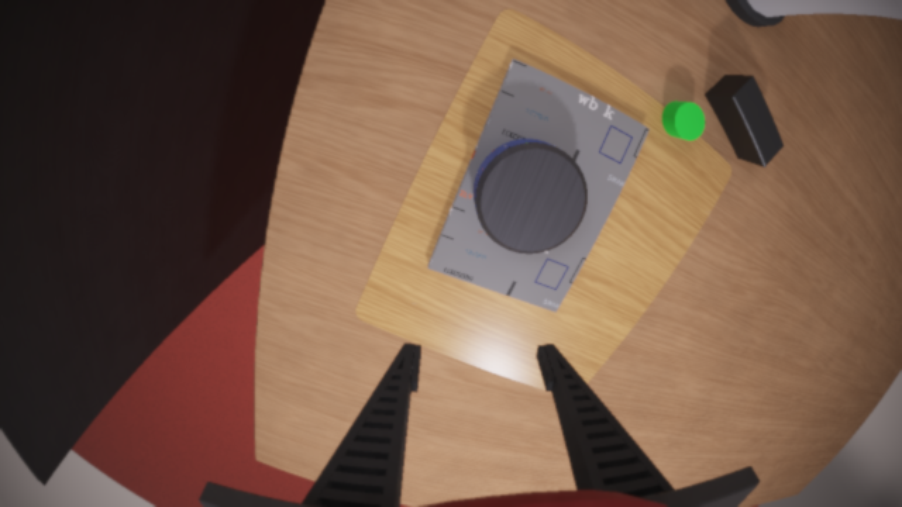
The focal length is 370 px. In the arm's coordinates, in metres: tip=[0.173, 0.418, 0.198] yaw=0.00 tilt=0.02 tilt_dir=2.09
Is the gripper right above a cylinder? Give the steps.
Cylinder: at (684, 120)
Where the gripper would land: (464, 200)
Gap right in the image ≈ 0.179 m
Gap up in the image ≈ 0.084 m
Image right, in the arm's axes = (cos(yaw), sin(yaw)) = (cos(0.00), sin(0.00)) = (1.000, 0.000)
Image up, in the arm's axes = (-sin(yaw), cos(yaw)) = (0.000, 1.000)
Move = gap right · image right + gap up · image up = 0.179 · (1.000, 0.000) + 0.084 · (0.000, 1.000) = (0.179, 0.084) m
New position = tip + move = (0.173, 0.418) + (0.179, 0.084) = (0.352, 0.502) m
Distance to move = √(0.179² + 0.084²) = 0.198 m
Lined up (within 0.02 m)? 0.198 ≥ 0.02, so no
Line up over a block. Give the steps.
Block: at (746, 119)
Where the gripper would land: (464, 200)
Gap right in the image ≈ 0.234 m
Gap up in the image ≈ 0.097 m
Image right, in the arm's axes = (cos(yaw), sin(yaw)) = (cos(0.00), sin(0.00)) = (1.000, 0.000)
Image up, in the arm's axes = (-sin(yaw), cos(yaw)) = (0.000, 1.000)
Move = gap right · image right + gap up · image up = 0.234 · (1.000, 0.000) + 0.097 · (0.000, 1.000) = (0.234, 0.097) m
New position = tip + move = (0.173, 0.418) + (0.234, 0.097) = (0.407, 0.515) m
Distance to move = √(0.234² + 0.097²) = 0.253 m
Lined up to begin with (within 0.02 m)? 0.253 ≥ 0.02, so no
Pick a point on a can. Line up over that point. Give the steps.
Can: at (530, 196)
Where the gripper would land: (464, 200)
Gap right in the image ≈ 0.046 m
Gap up in the image ≈ 0.014 m
Image right, in the arm's axes = (cos(yaw), sin(yaw)) = (cos(0.00), sin(0.00)) = (1.000, 0.000)
Image up, in the arm's axes = (-sin(yaw), cos(yaw)) = (0.000, 1.000)
Move = gap right · image right + gap up · image up = 0.046 · (1.000, 0.000) + 0.014 · (0.000, 1.000) = (0.046, 0.014) m
New position = tip + move = (0.173, 0.418) + (0.046, 0.014) = (0.219, 0.432) m
Distance to move = √(0.046² + 0.014²) = 0.048 m
Lined up to begin with (within 0.02 m)? 0.048 ≥ 0.02, so no
